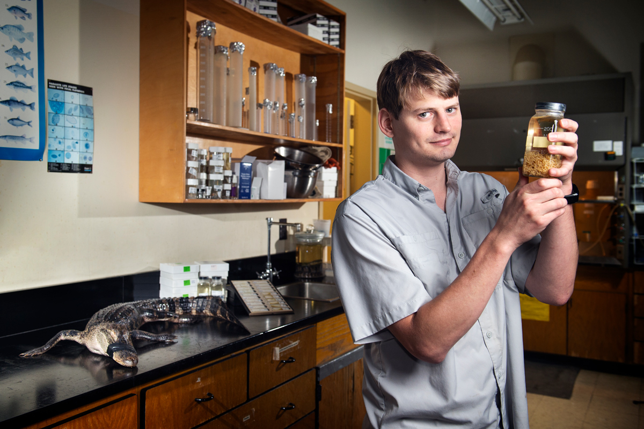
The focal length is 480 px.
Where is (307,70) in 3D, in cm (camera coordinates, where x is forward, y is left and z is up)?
(312, 9, 94)

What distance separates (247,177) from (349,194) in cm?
198

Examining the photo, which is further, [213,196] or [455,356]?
[213,196]

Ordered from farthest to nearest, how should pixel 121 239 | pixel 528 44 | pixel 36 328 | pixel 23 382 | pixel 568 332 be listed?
pixel 528 44 > pixel 568 332 > pixel 121 239 > pixel 36 328 > pixel 23 382

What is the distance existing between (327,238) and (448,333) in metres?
2.31

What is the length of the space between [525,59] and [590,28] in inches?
30.2

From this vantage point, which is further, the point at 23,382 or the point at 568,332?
the point at 568,332

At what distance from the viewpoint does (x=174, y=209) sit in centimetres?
239

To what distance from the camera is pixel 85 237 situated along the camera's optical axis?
202 cm

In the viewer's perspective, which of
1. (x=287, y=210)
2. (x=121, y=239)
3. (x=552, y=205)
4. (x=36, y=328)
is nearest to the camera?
(x=552, y=205)

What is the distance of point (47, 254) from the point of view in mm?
1891

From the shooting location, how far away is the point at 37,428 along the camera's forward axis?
1169 mm

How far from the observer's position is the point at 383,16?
14.6 ft

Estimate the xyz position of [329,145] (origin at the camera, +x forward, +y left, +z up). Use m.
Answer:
(2.93, -0.05, 0.42)

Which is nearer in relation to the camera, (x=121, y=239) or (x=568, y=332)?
(x=121, y=239)

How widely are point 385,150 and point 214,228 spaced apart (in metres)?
2.34

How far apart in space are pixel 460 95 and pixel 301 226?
2939mm

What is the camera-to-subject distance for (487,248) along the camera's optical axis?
85 cm

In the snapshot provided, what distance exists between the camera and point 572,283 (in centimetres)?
104

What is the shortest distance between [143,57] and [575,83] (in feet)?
12.9

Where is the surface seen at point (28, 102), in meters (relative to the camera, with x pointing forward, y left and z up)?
(1.81, 1.11, 0.42)

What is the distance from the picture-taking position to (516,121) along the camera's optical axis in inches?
190

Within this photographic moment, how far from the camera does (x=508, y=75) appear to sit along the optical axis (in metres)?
5.71
